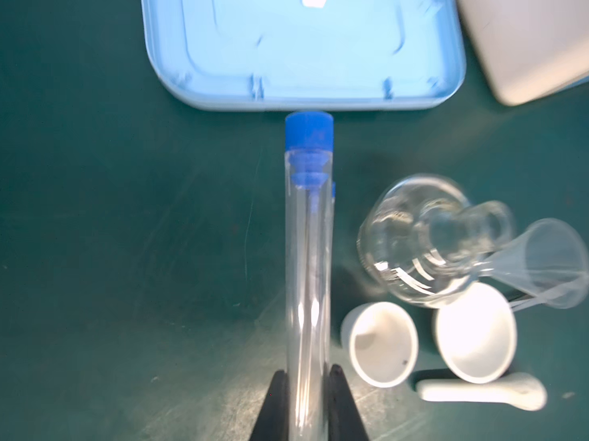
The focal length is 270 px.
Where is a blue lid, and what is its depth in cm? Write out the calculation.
Pixel: (300, 43)
Edge pixels: (144, 36), (462, 36)
Apparent size = 462 - 144 = 318 px
Physical size ≈ 24.1 cm
Depth = focal length × physical size / apparent size = 270 × 24.1 / 318 = 20.5 cm
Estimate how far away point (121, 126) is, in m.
0.170
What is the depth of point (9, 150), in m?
0.156
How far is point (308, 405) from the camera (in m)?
0.084
